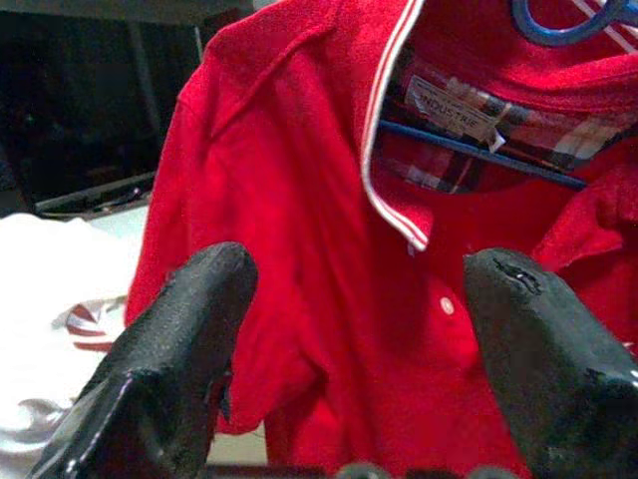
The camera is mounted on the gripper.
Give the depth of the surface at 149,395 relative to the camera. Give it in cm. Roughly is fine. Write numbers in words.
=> Six centimetres
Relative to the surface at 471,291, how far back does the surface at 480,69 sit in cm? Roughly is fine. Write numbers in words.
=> Ten centimetres
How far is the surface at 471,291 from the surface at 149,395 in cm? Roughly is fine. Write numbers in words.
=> Seven centimetres
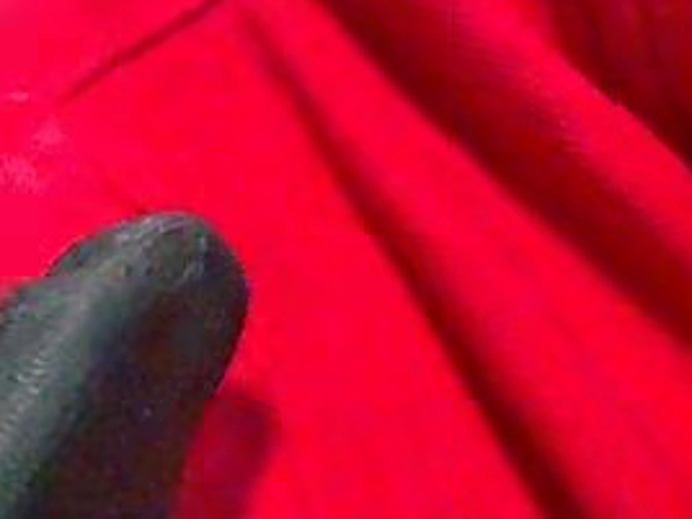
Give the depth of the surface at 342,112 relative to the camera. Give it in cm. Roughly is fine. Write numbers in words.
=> Fourteen centimetres
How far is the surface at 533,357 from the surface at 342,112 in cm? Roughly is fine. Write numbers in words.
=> Four centimetres
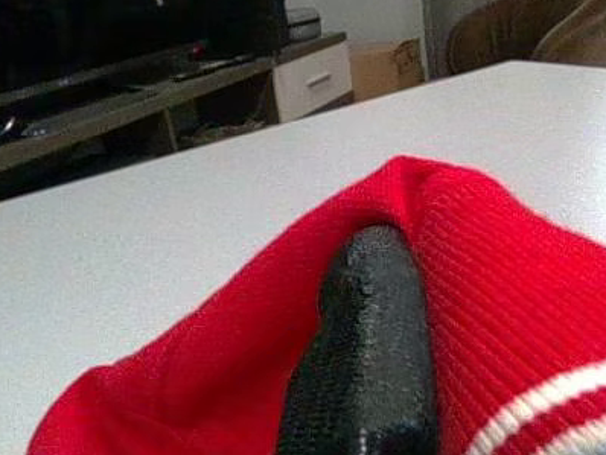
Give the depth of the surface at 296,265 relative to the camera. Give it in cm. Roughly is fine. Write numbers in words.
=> Ten centimetres
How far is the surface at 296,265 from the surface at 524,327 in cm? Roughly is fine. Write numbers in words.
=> Five centimetres
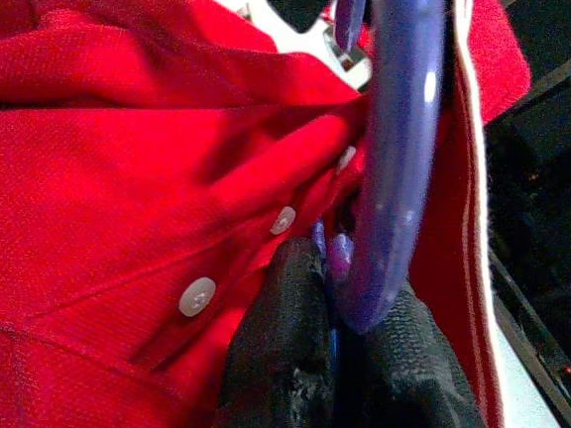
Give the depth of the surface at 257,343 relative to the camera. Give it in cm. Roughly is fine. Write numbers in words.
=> Six centimetres
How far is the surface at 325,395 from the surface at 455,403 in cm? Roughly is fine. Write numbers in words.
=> Two centimetres
